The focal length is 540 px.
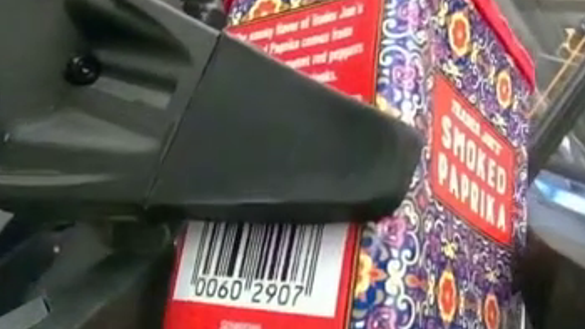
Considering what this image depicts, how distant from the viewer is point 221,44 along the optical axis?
2.84 inches

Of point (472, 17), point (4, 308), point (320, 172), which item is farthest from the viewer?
point (4, 308)

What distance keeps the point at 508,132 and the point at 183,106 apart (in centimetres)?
6.5

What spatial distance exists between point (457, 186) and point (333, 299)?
2.8 centimetres

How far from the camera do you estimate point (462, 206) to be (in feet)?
0.281

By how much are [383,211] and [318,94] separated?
0.018 meters

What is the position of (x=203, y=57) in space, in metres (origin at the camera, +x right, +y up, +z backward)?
(-0.012, 0.014, -0.072)

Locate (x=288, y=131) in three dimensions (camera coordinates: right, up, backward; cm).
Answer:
(-0.1, 0.4, -7.2)

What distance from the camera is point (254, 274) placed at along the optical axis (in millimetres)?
79

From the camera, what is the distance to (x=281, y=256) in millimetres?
78

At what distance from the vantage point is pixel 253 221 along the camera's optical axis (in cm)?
7.6

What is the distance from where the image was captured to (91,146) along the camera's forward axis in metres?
0.078

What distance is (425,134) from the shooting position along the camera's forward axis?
78 millimetres

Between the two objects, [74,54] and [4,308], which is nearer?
[74,54]

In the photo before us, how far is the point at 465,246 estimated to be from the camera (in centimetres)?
8.6

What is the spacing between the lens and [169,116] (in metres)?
0.075

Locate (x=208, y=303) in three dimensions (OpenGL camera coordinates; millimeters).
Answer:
(-13, -21, -82)

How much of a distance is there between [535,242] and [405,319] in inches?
1.62

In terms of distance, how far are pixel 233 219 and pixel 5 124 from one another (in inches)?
1.49

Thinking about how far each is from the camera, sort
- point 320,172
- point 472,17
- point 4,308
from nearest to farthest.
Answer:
point 320,172
point 472,17
point 4,308

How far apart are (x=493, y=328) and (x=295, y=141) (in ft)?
0.165

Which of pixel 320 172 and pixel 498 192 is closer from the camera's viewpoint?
pixel 320 172

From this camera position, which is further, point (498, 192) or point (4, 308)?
point (4, 308)
